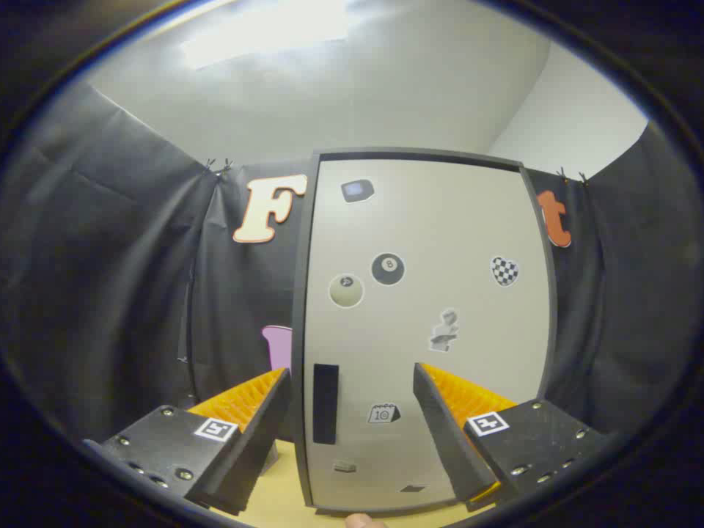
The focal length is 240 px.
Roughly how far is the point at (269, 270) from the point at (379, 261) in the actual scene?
Somewhere around 0.602 m.
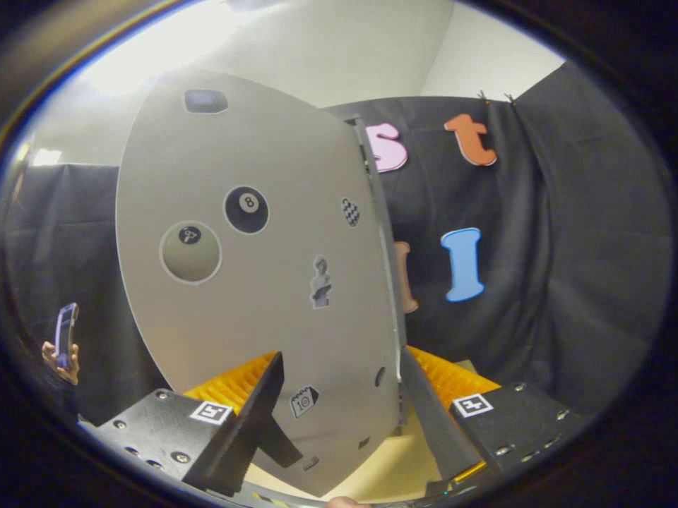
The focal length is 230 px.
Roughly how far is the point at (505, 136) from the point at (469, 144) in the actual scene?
Somewhere around 0.180 m.
